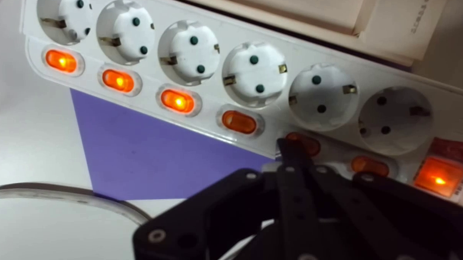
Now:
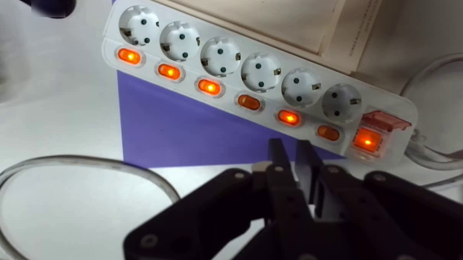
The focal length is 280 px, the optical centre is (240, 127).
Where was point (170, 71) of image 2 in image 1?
[119, 80]
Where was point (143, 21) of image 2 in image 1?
[80, 2]
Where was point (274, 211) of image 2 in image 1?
on the gripper
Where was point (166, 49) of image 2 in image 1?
[115, 44]
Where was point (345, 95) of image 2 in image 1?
[401, 101]
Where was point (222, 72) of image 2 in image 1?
[200, 73]
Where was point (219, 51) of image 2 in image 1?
[193, 40]
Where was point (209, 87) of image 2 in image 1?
[178, 102]
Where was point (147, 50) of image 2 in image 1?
[83, 50]
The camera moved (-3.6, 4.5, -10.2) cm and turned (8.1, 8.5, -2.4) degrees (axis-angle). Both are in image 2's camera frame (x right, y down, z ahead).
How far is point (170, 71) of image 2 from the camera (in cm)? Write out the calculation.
Same point in image 1: (119, 80)
Lens distortion: small
Corrected for the turn = (119, 80) rotated by (-8.1, -8.5, 2.4) degrees = (70, 112)
Disparity in x = 70 − 170 = -100 px
Pixels from centre = 70 − 240 = -170 px
Depth = (focal length × move right − pixels from centre × move ahead) / disparity = (280 × (-3.6) − (-170) × (-10.2)) / (-100) = (-1008 − 1734) / (-100) = -2742 / (-100) = 27.4 cm
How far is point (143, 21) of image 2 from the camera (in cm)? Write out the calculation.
Same point in image 1: (80, 2)
Lens distortion: small
Corrected for the turn = (80, 2) rotated by (-8.1, -8.5, 2.4) degrees = (36, 30)
Disparity in x = 36 − 143 = -107 px
Pixels from centre = 36 − 240 = -204 px
Depth = (focal length × move right − pixels from centre × move ahead) / disparity = (280 × (-3.6) − (-204) × (-10.2)) / (-107) = (-1008 − 2080.8) / (-107) = -3088.8 / (-107) = 28.9 cm
